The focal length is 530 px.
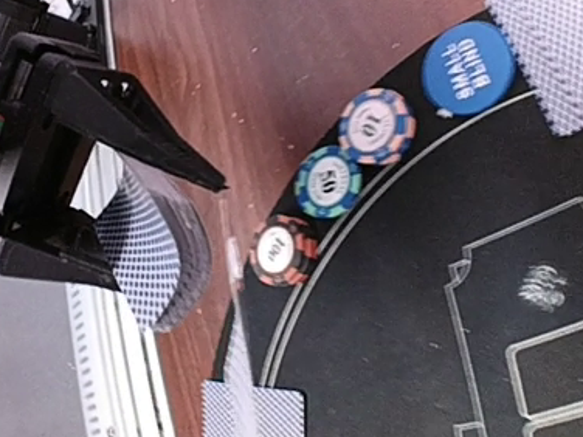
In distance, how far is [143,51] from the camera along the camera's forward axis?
46.1cm

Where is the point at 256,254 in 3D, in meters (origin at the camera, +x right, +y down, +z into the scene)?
(-0.020, 0.021, 0.307)

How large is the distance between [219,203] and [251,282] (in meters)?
0.065

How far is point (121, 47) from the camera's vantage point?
0.494 m

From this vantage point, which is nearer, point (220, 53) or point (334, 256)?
point (334, 256)

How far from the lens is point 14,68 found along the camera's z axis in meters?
0.187

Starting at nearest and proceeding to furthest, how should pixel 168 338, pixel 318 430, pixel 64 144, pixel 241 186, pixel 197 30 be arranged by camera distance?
pixel 64 144 → pixel 318 430 → pixel 241 186 → pixel 168 338 → pixel 197 30

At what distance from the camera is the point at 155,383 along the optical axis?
37.1 centimetres

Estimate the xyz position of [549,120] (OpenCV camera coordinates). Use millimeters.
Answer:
(116, -42, 214)

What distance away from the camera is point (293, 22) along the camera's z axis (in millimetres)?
335

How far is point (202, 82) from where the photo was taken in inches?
15.33

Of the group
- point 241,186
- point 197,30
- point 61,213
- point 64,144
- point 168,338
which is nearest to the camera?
point 64,144

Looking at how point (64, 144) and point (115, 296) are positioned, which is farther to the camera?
point (115, 296)

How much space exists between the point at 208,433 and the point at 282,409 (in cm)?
7.0

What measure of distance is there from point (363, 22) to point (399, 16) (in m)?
0.025

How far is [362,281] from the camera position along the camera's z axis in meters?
0.269

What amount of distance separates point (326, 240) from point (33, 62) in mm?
175

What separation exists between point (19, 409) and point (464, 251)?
1.763 ft

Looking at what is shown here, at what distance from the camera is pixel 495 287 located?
0.221m

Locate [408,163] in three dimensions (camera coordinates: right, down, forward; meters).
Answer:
(0.059, -0.027, 0.260)

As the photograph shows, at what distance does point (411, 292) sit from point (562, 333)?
0.077m

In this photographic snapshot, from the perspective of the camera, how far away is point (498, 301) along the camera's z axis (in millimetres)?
219

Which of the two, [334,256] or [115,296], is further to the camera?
[115,296]
